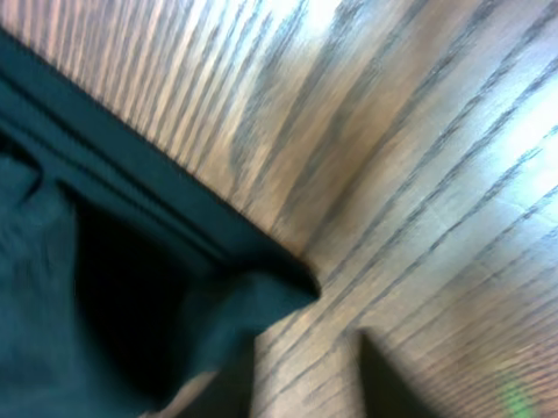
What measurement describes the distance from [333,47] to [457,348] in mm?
109

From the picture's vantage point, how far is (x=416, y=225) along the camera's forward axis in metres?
0.103

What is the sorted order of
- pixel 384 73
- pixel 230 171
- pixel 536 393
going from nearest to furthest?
pixel 384 73 < pixel 230 171 < pixel 536 393

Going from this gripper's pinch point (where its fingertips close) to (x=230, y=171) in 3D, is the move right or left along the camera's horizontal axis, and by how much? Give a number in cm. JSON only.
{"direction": "left", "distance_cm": 2.0}

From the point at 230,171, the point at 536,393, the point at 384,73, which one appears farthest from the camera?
the point at 536,393

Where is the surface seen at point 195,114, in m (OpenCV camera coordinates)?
(-0.021, -0.025, 0.099)

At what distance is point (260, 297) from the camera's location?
12.5cm

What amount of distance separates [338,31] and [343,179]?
0.037 m

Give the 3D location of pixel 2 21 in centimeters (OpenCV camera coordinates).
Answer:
(-6.8, -4.6, 9.7)

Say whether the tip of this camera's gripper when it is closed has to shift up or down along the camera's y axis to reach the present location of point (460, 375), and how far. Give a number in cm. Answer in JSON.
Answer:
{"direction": "down", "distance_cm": 2.8}

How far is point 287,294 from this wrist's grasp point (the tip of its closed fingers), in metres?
0.030

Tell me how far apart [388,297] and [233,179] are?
6.3cm

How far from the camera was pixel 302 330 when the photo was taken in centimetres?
14.1

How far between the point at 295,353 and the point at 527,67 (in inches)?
4.88

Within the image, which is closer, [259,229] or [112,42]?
[112,42]

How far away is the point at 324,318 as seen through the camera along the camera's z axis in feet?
0.439

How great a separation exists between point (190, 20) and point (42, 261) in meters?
0.104

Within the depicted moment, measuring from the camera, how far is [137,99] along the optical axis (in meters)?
0.101

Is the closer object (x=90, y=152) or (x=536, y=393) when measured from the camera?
(x=90, y=152)

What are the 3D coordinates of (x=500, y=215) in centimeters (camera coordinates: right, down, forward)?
(5.8, 0.2, 9.5)

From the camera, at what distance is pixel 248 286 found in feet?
0.408

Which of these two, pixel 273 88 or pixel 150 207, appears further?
pixel 150 207

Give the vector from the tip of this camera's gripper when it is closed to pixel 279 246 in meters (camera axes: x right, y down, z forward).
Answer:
(-0.006, -0.023, 0.024)

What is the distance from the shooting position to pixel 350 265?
0.117 metres

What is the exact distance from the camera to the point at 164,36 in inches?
3.53

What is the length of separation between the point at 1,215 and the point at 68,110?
1.99 inches

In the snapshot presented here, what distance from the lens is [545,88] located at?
76 mm
